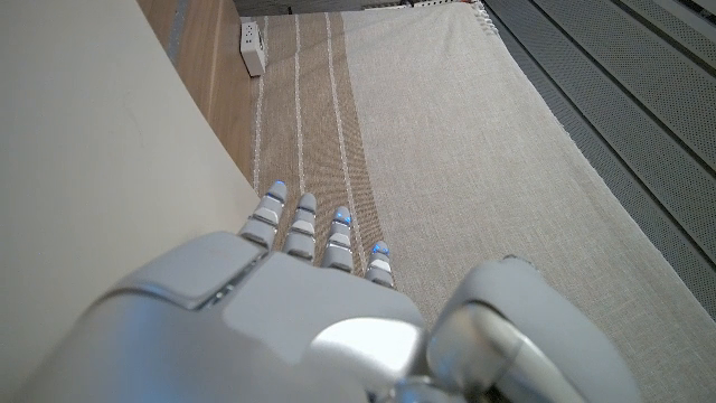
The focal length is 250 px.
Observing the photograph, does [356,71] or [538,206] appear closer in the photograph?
[538,206]

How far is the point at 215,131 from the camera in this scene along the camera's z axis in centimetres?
45.0

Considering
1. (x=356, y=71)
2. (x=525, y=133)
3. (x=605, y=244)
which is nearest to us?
(x=605, y=244)

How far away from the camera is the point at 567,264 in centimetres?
50.3

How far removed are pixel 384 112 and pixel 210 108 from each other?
1.389 ft

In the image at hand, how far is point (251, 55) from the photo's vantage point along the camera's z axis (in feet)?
2.313

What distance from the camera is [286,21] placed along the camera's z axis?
89.9cm

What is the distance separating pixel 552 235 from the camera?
0.531 m

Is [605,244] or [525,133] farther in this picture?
[525,133]

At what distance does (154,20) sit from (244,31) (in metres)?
0.480

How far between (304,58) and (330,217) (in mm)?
541

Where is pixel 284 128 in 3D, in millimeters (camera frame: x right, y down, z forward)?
(-209, -204, 673)

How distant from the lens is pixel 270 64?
793mm

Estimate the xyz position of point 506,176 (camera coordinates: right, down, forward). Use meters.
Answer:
(0.344, -0.075, 0.599)

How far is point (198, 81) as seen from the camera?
0.421 metres

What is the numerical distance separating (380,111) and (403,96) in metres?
0.086

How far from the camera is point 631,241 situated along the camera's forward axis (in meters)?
0.522
